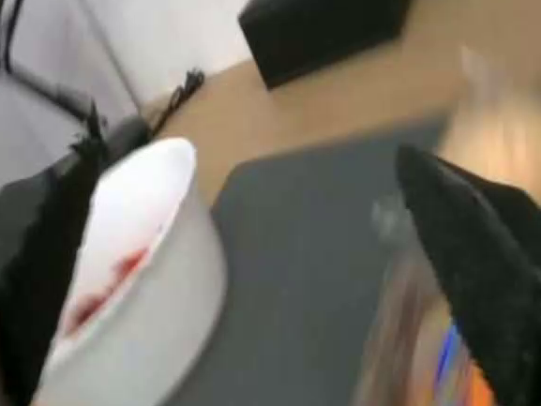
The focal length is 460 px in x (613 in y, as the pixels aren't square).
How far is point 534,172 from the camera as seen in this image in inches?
11.84

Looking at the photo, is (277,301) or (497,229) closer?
(497,229)

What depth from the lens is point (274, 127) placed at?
608mm

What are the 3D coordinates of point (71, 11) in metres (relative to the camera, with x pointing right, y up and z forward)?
(-0.421, 0.304, 0.907)

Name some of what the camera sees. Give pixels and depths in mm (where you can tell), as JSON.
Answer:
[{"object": "bowl", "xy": [139, 308], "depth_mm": 333}, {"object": "box", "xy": [419, 384], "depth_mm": 283}, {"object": "beige bag", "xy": [513, 144]}]

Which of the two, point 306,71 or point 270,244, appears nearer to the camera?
point 270,244

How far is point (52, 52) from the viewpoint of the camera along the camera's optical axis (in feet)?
3.230

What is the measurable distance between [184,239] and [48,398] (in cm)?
13.6

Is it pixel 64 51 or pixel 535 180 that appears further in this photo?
pixel 64 51

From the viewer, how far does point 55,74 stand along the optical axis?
101.0cm

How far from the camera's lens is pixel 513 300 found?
0.097m

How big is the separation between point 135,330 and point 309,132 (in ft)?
0.989

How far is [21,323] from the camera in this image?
85mm

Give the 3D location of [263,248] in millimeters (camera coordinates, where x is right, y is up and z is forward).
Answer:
(-8, -31, 442)

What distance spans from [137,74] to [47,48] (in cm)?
22.5

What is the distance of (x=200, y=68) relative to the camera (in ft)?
2.882

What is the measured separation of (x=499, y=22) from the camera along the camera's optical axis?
1.819 ft

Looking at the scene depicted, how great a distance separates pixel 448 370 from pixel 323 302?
108 mm
